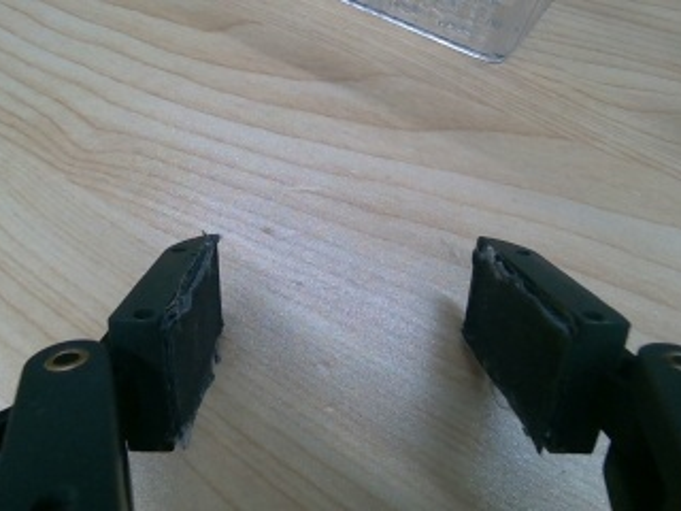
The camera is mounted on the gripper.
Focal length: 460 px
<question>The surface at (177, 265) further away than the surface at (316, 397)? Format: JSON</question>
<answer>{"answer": false}</answer>
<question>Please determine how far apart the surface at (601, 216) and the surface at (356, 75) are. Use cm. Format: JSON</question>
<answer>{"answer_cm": 8.3}</answer>
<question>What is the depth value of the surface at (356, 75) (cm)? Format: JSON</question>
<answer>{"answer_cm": 14.9}</answer>
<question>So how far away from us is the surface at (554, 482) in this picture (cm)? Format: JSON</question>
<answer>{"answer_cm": 9.6}</answer>
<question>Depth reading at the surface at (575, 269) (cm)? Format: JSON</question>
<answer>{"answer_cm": 12.0}</answer>
